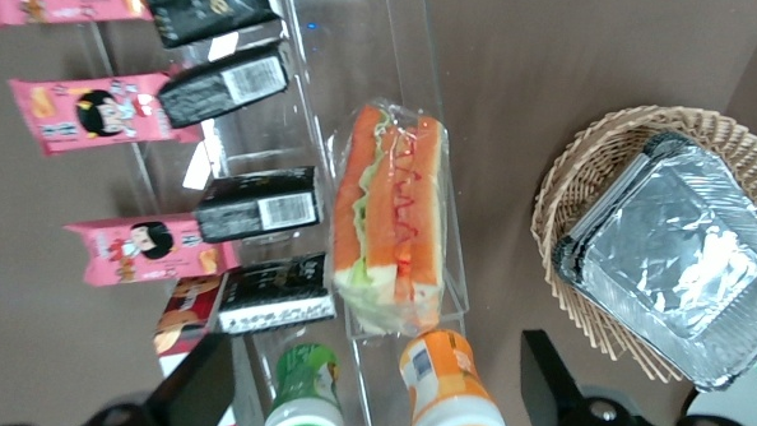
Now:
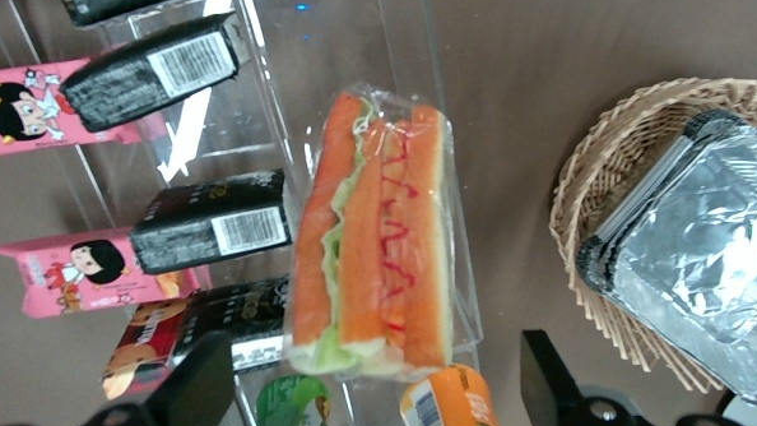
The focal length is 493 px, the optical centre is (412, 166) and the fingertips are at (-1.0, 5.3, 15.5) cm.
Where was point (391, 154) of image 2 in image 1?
[402, 151]
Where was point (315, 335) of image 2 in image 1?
[349, 265]
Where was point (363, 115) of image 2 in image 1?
[382, 122]
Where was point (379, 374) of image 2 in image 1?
[388, 309]
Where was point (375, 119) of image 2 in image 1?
[390, 125]
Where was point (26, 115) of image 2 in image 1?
[107, 116]
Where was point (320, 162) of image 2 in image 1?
[349, 155]
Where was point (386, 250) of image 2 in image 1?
[398, 214]
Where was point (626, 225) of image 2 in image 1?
[593, 226]
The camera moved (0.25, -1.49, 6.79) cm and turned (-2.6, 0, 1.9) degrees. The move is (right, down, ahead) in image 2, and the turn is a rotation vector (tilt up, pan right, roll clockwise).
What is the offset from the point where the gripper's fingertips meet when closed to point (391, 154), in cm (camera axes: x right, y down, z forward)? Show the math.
Match in image 1: (402, 151)
Lens distortion: small
Without the rotation = (402, 151) rotated by (2.6, 0, -1.9) degrees = (401, 129)
Parallax in y = 129 - 154 = -25 px
Pixels from centre = 129 - 166 = -37 px
Depth = (focal length * move down - pixels from centre * move ahead) / parallax = (493 * (-1.49) - (-37) * 6.79) / (-25) = (-734.57 - (-251.23)) / (-25) = -483.34 / (-25) = 19.3 cm
Right of the camera = (x - centre x) * depth / focal length = (391 - 412) * 19.3 / 493 = -0.8 cm
Down from the camera = (y - centre y) * depth / focal length = (154 - 166) * 19.3 / 493 = -0.5 cm
From the fingertips = (right, down, depth) - fingertips = (-0.8, -0.5, 19.3) - (-1.0, 5.3, 15.5) = (0.2, -5.8, 3.8) cm
Between the fingers? no
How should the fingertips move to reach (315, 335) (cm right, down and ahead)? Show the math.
Match in image 1: (349, 265)
Lens distortion: small
Without the rotation = (349, 265) rotated by (2.6, 0, -1.9) degrees = (352, 244)
Parallax in y = 244 - 335 = -91 px
Pixels from centre = 244 - 166 = 78 px
Depth = (focal length * move down - pixels from centre * move ahead) / parallax = (493 * (-1.49) - 78 * 6.79) / (-91) = (-734.57 - 529.62) / (-91) = -1264.19 / (-91) = 13.9 cm
Right of the camera = (x - centre x) * depth / focal length = (315 - 412) * 13.9 / 493 = -2.7 cm
Down from the camera = (y - centre y) * depth / focal length = (335 - 166) * 13.9 / 493 = 4.8 cm
From the fingertips = (right, down, depth) - fingertips = (-2.7, 4.8, 13.9) - (-1.0, 5.3, 15.5) = (-1.7, -0.5, -1.6) cm
Between the fingers? yes
